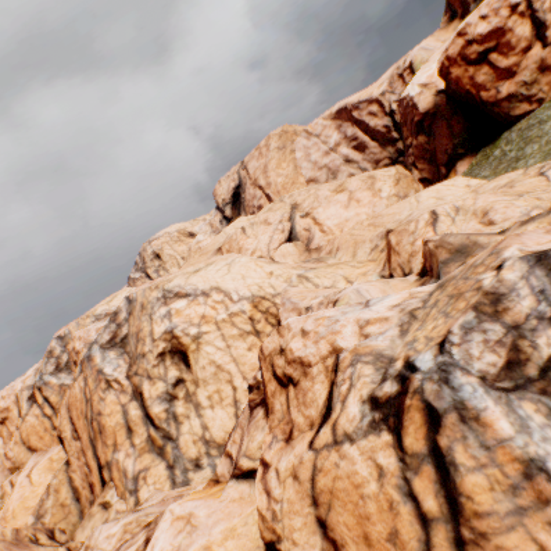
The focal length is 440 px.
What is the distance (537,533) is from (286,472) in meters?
5.86

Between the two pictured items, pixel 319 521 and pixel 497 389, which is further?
pixel 319 521

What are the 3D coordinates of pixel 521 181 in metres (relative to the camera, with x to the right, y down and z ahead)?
(13.04, -5.01, 23.79)

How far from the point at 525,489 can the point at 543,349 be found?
245 centimetres

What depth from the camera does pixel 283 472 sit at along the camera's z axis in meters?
11.0

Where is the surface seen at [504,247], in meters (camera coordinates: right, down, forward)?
(4.83, -0.59, 9.44)

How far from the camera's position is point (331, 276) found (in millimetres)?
27776

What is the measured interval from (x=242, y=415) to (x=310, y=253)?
26188 mm

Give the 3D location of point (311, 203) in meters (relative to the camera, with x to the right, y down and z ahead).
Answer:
(3.60, -7.25, 44.70)

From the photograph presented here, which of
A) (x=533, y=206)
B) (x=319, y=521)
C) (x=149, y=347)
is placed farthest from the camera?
(x=149, y=347)

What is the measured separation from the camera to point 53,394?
4046 centimetres

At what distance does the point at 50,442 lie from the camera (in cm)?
4086

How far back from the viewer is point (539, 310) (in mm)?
8058

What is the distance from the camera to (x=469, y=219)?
22464 millimetres

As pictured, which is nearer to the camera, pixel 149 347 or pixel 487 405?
pixel 487 405

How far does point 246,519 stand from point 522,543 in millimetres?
9695

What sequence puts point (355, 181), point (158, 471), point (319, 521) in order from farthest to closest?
1. point (355, 181)
2. point (158, 471)
3. point (319, 521)

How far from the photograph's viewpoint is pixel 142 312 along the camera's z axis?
29101 mm

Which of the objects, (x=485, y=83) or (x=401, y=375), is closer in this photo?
(x=401, y=375)

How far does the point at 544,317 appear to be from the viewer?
7.96 meters

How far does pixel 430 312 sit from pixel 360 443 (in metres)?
3.22

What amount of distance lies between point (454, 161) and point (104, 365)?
41821 mm

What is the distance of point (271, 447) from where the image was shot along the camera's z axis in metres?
12.4
